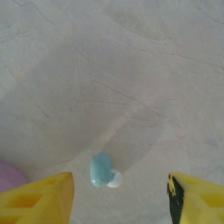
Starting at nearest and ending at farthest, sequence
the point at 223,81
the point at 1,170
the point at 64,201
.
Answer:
the point at 64,201, the point at 1,170, the point at 223,81

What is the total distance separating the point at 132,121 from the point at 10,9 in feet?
0.35

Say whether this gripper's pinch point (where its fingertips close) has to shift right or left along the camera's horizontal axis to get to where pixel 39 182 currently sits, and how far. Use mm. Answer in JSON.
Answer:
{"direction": "left", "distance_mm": 35}

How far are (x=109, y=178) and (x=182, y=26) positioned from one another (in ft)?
0.41

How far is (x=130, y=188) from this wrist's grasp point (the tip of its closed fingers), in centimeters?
5.3

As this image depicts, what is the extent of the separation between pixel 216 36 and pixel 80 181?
0.15 meters

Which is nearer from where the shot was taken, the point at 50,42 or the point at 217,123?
the point at 50,42

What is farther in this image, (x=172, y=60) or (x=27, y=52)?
(x=172, y=60)

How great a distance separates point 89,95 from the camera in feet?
0.42

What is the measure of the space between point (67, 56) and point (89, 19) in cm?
3.0

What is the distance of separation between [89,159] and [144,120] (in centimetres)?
4.9

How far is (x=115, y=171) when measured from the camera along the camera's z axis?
12.9 centimetres

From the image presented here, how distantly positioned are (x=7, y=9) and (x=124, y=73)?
83 millimetres

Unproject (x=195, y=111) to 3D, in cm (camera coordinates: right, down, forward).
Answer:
(6.8, 0.0, 14.6)

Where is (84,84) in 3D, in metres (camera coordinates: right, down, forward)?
(-0.019, -0.019, 0.127)

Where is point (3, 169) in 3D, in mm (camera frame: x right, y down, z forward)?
(-64, 34, 109)

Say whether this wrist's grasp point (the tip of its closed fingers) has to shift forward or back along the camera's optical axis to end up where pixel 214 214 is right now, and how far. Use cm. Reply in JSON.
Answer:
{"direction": "back", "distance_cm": 3.8}

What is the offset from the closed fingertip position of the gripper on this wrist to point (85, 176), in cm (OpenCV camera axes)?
(-2.3, 1.0, 3.9)

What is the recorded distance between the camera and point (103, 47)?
0.13 m

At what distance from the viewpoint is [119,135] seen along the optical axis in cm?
13.4

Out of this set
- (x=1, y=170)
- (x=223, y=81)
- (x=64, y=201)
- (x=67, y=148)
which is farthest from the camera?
(x=223, y=81)

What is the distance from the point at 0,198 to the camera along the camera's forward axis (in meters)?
0.07

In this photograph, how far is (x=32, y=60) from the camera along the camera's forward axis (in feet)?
0.39

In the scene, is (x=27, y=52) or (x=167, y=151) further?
(x=167, y=151)

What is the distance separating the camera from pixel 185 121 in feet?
0.47

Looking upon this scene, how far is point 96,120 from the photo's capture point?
0.427 ft

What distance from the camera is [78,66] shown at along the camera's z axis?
0.12 metres
